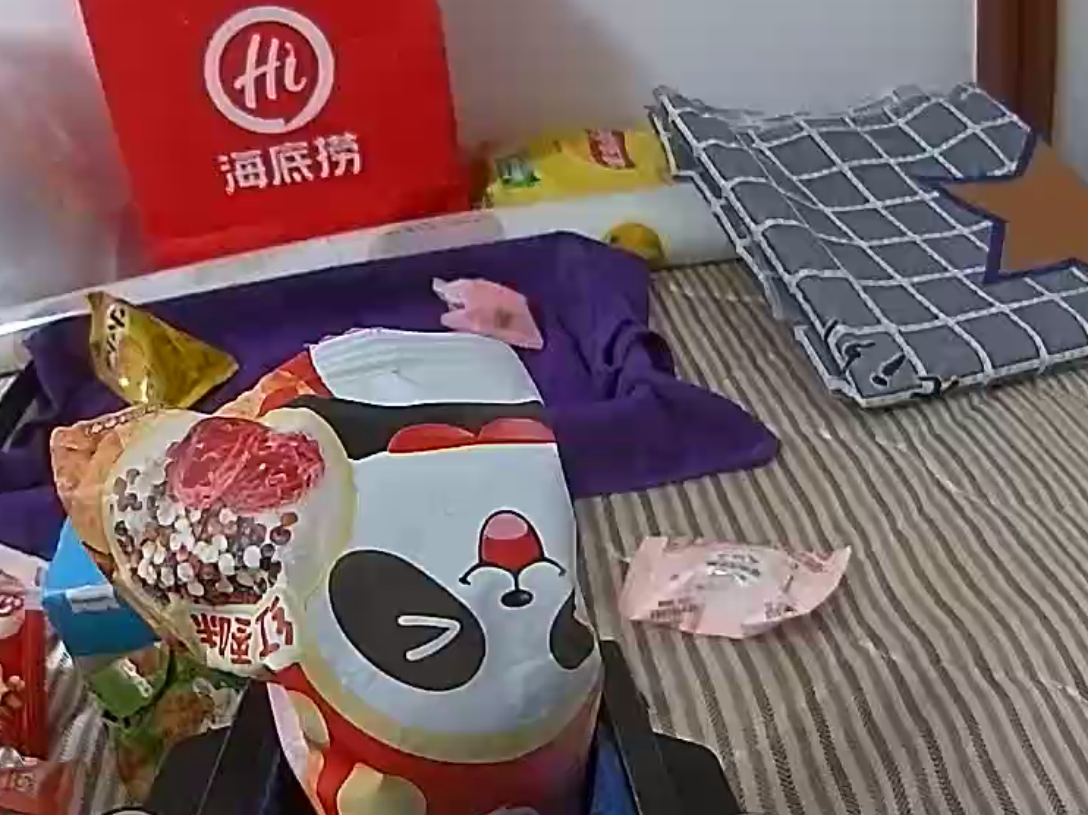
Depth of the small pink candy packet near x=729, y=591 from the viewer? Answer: Estimated at 28.7 centimetres.
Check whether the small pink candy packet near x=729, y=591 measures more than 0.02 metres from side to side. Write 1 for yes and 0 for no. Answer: 1
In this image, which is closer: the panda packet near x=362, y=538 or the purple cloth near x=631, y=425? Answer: The panda packet is closer to the camera.
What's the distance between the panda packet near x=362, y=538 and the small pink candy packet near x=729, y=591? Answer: 22.9 centimetres or so.
